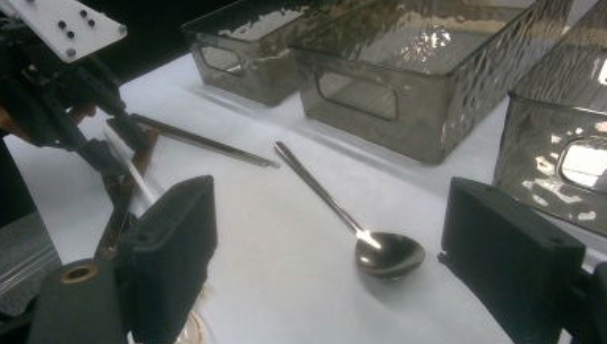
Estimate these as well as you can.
Quick one: depth of the spot at <68, 169>?
Options: 36 centimetres | 23 centimetres
Answer: 36 centimetres
What's the as-the-crow-flies distance from the spot at <68, 169> to the spot at <225, 19>?
Options: 9 centimetres | 19 centimetres | 13 centimetres | 27 centimetres
Answer: 27 centimetres
What distance separates the spot at <418, 226> from the camera?
Options: 15 centimetres | 23 centimetres
Answer: 23 centimetres
